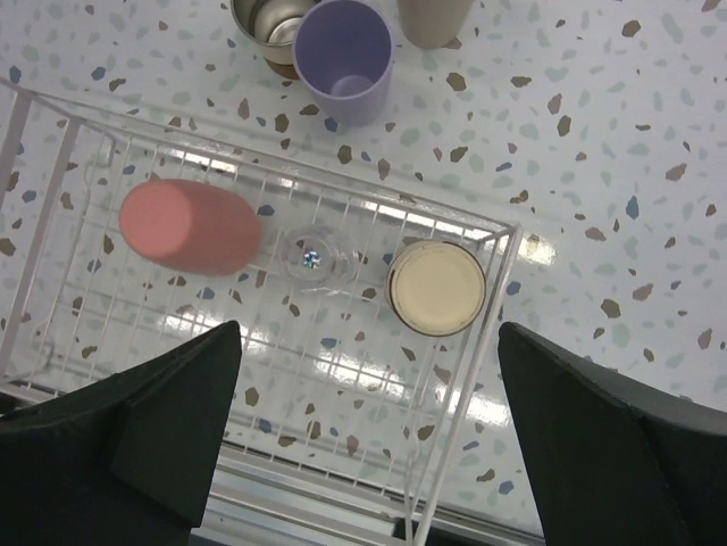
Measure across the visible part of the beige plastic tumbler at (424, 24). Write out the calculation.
Actual size ≈ 5.5 cm
Opposite edges: (401, 24), (462, 24)
Size in the image = 462 − 401 = 61 px
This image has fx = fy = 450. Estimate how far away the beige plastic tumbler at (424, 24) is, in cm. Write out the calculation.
Distance = focal length × actual size / size in the image = 450 × 5.5 / 61 = 40.6 cm
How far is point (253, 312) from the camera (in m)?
0.448
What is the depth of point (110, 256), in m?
0.454
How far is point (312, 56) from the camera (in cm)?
36.7
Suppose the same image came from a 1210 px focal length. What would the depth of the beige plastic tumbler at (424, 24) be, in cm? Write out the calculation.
Distance = focal length × actual size / size in the image = 1210 × 5.5 / 61 = 109.1 cm
